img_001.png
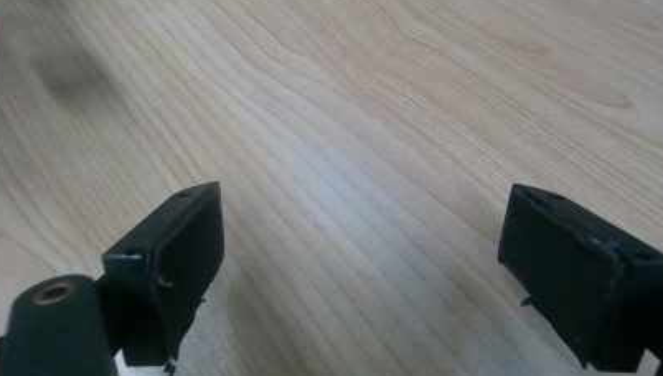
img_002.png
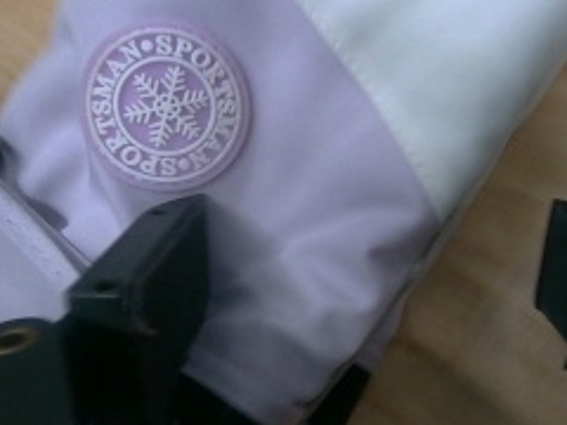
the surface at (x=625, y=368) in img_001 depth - 6.8 centimeters
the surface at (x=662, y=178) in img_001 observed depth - 13.6 centimeters
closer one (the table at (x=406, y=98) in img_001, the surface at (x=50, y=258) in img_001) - the surface at (x=50, y=258) in img_001
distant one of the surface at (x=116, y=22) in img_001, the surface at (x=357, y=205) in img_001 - the surface at (x=116, y=22) in img_001
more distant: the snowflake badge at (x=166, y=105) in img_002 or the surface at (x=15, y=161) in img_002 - the surface at (x=15, y=161) in img_002
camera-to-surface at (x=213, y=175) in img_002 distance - 10.3 centimeters
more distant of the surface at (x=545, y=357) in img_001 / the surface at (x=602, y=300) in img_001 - the surface at (x=545, y=357) in img_001
